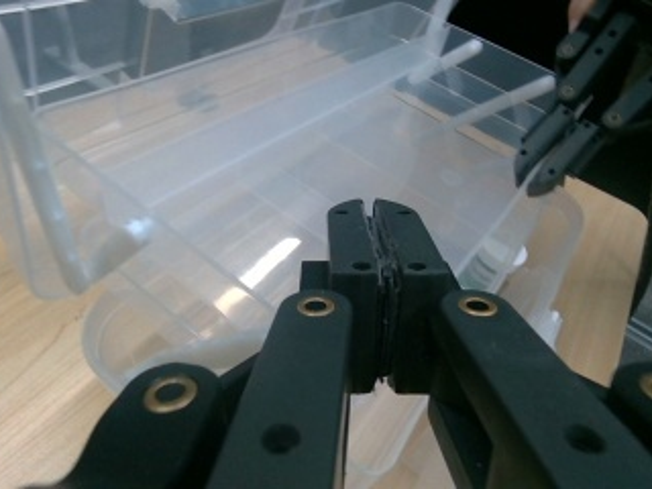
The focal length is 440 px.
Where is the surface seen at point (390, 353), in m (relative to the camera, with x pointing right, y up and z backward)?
(0.013, -0.022, -0.091)

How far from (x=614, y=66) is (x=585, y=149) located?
45 mm

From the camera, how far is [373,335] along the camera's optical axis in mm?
87

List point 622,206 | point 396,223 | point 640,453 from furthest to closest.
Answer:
point 622,206 > point 396,223 > point 640,453

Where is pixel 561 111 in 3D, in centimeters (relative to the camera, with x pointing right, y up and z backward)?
(11.9, 6.7, -21.9)

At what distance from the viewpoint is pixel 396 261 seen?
0.09 metres

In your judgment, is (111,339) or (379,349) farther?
(111,339)

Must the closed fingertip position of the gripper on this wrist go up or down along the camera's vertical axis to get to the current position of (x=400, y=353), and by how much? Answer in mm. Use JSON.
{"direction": "down", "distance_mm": 27}

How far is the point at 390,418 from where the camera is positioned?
302 mm

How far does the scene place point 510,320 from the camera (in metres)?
0.07

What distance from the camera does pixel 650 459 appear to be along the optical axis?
0.05 metres

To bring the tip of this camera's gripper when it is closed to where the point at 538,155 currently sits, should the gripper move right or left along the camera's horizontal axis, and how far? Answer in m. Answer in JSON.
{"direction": "right", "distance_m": 0.101}

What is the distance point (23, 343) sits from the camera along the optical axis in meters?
0.30

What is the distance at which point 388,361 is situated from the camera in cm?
9.1

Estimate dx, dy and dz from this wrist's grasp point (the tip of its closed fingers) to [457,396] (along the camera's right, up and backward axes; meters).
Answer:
(0.016, -0.031, 0.031)

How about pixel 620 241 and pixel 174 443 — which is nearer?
pixel 174 443

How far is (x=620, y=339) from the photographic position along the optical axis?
386 mm

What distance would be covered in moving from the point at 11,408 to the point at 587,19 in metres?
0.39

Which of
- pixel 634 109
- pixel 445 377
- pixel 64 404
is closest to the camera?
pixel 445 377

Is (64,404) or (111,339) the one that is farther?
(111,339)

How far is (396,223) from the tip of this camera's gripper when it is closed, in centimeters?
1.1

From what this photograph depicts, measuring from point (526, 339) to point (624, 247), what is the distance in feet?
1.67

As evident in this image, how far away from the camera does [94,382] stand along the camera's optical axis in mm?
292

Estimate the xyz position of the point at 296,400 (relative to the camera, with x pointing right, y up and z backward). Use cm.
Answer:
(-0.4, -2.0, -5.7)

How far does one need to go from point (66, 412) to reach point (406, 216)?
267mm

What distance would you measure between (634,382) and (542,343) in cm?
1.2
